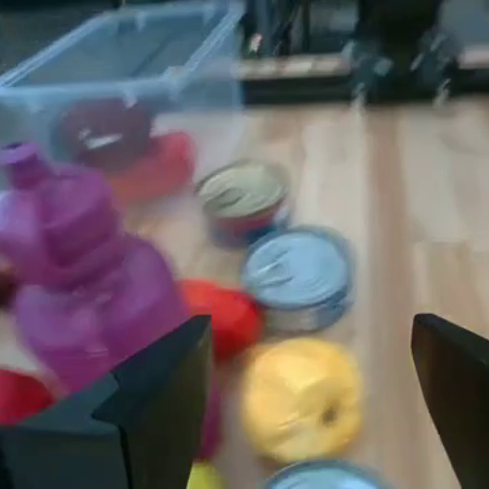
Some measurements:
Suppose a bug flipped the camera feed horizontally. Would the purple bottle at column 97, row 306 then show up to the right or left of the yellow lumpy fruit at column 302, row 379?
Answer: right
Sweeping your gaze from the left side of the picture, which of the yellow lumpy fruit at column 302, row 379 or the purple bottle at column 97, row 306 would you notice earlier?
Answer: the purple bottle
